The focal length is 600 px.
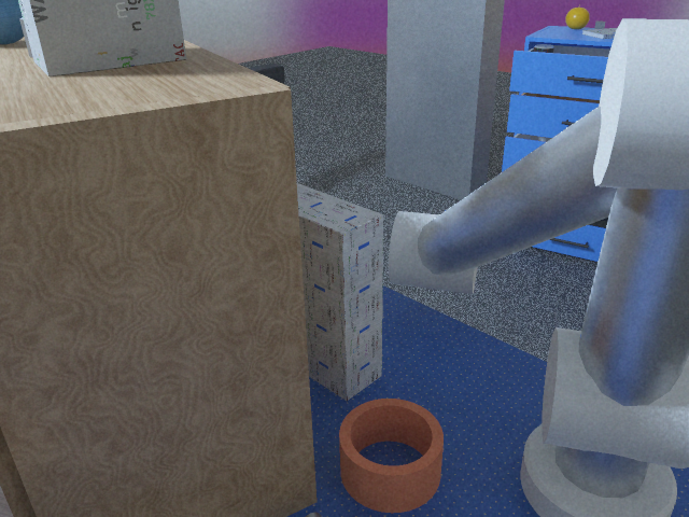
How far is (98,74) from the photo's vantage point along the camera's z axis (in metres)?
0.42

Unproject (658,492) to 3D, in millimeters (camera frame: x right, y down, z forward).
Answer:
(266, 199, 507)

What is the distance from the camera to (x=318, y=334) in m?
0.66

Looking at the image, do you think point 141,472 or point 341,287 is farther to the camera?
point 341,287

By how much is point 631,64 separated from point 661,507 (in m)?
0.37

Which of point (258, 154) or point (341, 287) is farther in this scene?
point (341, 287)

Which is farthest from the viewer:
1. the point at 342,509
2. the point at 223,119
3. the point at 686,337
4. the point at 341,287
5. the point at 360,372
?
the point at 360,372

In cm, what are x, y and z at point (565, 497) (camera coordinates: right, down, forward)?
(18.7, 20.2, 50.5)

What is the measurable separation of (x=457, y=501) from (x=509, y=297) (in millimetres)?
1521

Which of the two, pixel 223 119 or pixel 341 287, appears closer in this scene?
pixel 223 119

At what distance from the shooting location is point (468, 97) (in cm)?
249.4

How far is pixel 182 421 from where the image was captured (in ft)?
1.42

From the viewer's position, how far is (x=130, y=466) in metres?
0.43

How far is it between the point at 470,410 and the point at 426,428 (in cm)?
9.6

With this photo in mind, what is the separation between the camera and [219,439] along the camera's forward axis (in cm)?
45.8

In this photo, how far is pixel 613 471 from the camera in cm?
48.9

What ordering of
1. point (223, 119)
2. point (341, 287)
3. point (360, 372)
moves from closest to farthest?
point (223, 119) < point (341, 287) < point (360, 372)

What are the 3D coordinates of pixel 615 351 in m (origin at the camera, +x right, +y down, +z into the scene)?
(0.195, 0.067, 0.429)

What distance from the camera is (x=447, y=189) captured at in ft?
9.02

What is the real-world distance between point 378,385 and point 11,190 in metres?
0.47

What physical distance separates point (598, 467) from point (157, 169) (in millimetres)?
416

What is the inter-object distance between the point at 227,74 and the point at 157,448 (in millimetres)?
271

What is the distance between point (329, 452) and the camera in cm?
59.9
